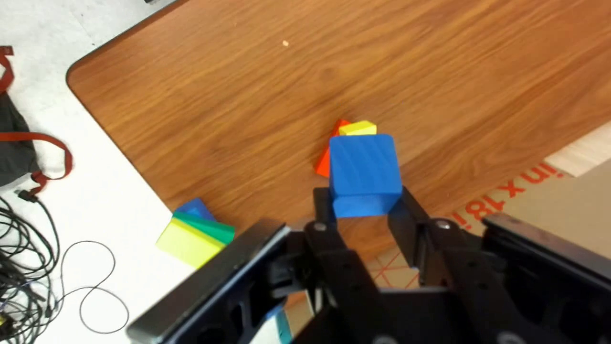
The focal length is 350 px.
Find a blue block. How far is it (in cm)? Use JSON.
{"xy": [365, 185], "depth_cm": 16.0}
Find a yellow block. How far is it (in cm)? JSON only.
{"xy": [183, 241], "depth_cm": 30.8}
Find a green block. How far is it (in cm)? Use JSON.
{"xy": [219, 231], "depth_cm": 32.5}
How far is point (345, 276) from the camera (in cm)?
9.2
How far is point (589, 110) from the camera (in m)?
0.401
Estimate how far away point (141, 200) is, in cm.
107.8
